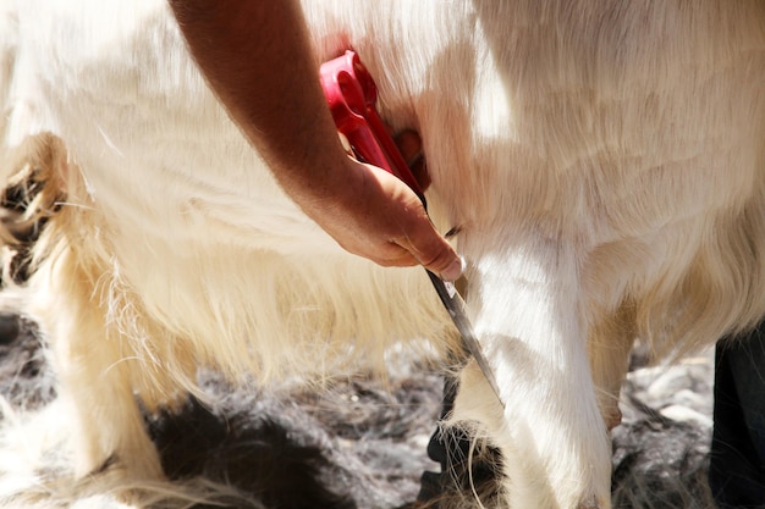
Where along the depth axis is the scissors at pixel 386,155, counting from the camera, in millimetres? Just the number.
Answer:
1175
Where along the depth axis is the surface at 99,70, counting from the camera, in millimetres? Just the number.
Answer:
1333
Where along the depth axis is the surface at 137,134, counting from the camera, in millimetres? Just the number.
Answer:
1356
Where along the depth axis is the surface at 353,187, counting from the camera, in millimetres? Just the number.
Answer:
1083
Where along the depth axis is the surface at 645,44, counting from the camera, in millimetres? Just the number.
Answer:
1117
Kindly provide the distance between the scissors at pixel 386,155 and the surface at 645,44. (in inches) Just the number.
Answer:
8.7
